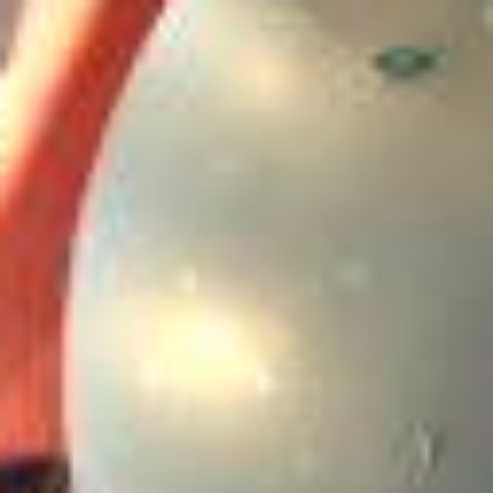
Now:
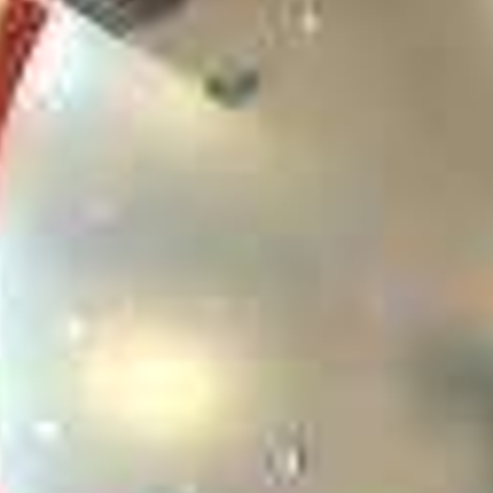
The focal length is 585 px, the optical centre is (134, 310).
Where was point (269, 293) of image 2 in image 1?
[421, 276]
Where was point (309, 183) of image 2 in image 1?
[476, 173]
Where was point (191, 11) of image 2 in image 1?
out of view
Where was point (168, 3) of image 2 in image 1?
out of view
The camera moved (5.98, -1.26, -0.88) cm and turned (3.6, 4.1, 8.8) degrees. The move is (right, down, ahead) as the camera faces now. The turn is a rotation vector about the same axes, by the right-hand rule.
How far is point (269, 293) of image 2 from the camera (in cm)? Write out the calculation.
Match in image 1: (421, 276)
Lens distortion: too large to triangulate
Estimated depth: about 34.0 cm
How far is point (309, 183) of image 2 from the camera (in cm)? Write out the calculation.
Match in image 1: (476, 173)
Lens distortion: too large to triangulate
Estimated depth: about 33.2 cm
